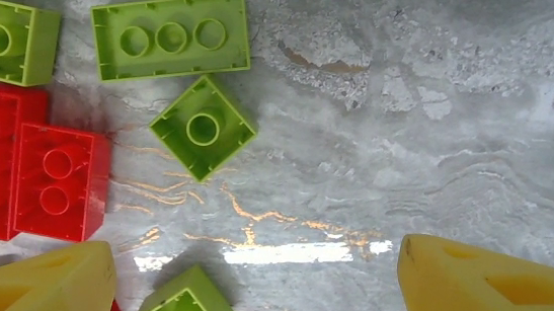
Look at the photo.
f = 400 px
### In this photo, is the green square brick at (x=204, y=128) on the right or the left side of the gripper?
left

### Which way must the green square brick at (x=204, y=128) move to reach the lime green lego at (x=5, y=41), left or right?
left

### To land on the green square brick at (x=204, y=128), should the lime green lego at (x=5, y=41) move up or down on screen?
down

